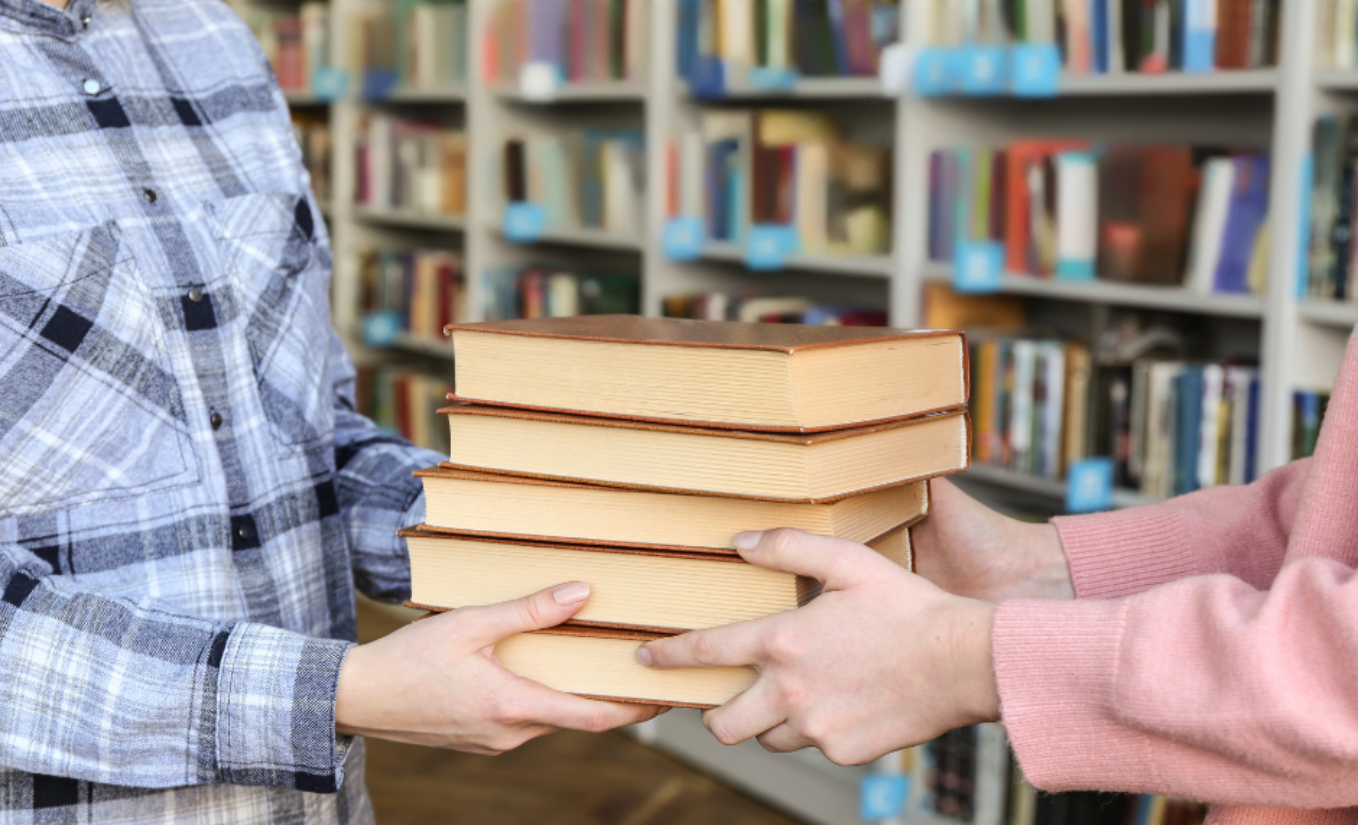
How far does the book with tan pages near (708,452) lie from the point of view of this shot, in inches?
It's roughly 38.0 inches from the lens.
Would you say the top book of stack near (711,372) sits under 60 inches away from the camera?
yes
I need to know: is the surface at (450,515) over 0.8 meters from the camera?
yes
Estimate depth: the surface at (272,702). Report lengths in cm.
101.6 centimeters or so.
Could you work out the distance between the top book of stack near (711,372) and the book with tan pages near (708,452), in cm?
Roughly 3.8 centimeters.
